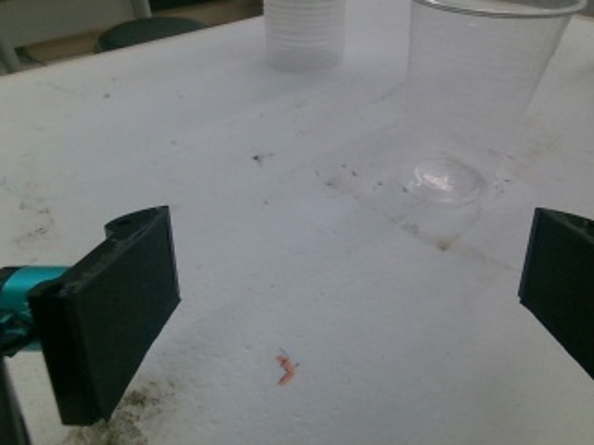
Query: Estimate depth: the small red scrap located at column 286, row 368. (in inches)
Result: Somewhere near 5.5 in.
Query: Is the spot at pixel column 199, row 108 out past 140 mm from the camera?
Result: Yes.
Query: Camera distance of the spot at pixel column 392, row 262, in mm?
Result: Maybe 177 mm.
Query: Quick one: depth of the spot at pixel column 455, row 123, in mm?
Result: 181 mm or so.
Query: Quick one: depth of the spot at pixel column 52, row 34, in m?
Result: Looks like 1.653 m.
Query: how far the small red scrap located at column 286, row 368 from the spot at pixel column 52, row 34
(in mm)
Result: Roughly 1978 mm in a straight line.
